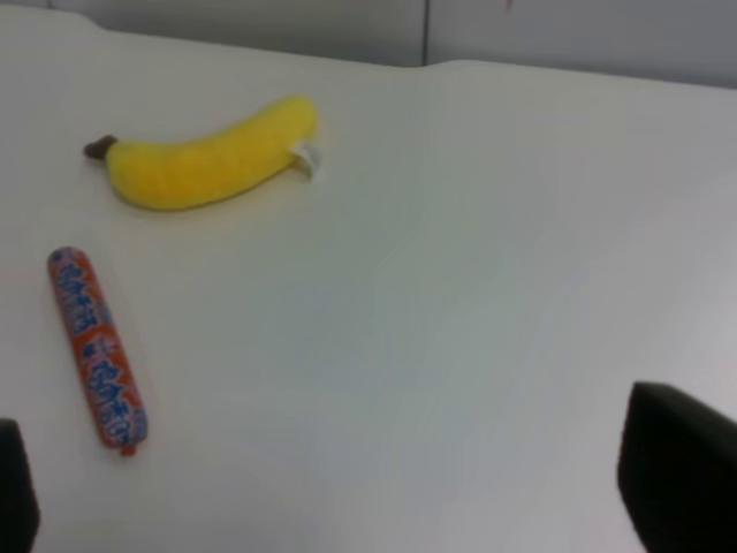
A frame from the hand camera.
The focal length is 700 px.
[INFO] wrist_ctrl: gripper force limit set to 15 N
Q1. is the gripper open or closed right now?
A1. Open

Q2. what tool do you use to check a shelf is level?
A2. A spirit level

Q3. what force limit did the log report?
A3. 15 N

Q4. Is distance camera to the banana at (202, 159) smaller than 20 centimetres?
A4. No

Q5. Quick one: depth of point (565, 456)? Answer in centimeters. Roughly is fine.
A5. ~41 centimetres

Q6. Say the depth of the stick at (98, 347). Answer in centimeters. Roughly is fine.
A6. ~44 centimetres

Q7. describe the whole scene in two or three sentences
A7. The camera looks down on a mostly empty white tabletop with two items on its left side. One is yellow and curved with a dark tip, and the other is a slim red packet with blue and white print. Dark gripper fingers poke in at the bottom left and right corners, and a greyish strip is visible beyond the far edge of the table.

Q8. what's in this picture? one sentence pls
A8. A yellow plush-looking banana and a red stick-shaped wrapped item with blue and white lettering lie on a white surface, with dark gripper parts at the lower edges.

